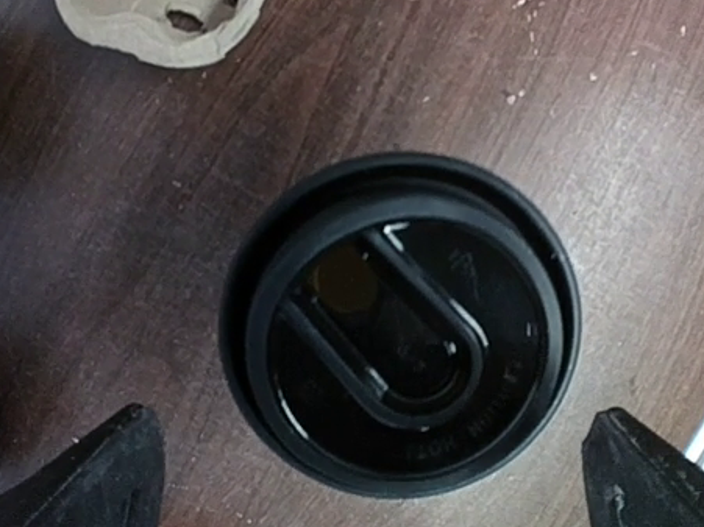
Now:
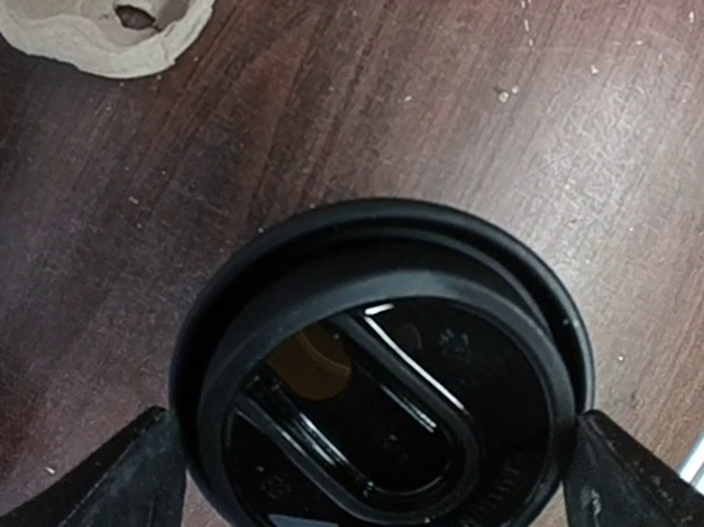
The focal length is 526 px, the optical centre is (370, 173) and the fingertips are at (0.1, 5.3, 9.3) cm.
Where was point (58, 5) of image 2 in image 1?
[116, 6]
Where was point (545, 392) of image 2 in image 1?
[537, 309]
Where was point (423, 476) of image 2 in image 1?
[436, 383]
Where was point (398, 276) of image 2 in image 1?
[415, 200]
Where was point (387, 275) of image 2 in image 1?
[406, 198]
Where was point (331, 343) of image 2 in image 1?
[360, 265]
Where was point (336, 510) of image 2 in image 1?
[361, 413]
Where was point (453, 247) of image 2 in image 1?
[462, 194]
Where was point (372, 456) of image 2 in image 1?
[392, 365]
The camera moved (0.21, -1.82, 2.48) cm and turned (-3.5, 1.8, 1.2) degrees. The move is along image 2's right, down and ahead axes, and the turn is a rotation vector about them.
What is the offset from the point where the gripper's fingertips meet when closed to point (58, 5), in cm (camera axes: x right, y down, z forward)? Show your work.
In image 1: (116, 6)
Lens distortion: too large to triangulate
Depth by eye ≈ 18.0 cm
Right of the camera ≈ -12.6 cm
Down from the camera ≈ -6.8 cm
From the fingertips = (right, down, depth) − fingertips = (-12.6, -6.8, 18.0) − (0.1, 5.3, 9.3) = (-12.7, -12.1, 8.7) cm
Between the fingers? no
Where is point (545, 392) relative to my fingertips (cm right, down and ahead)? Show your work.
In image 1: (537, 309)
Lens distortion: too large to triangulate
Depth by eye ≈ 8.7 cm
Right of the camera ≈ 3.2 cm
Down from the camera ≈ 4.0 cm
From the fingertips = (right, down, depth) − fingertips = (3.2, 4.0, 8.7) − (0.1, 5.3, 9.3) = (3.1, -1.3, -0.6) cm
Between the fingers? maybe
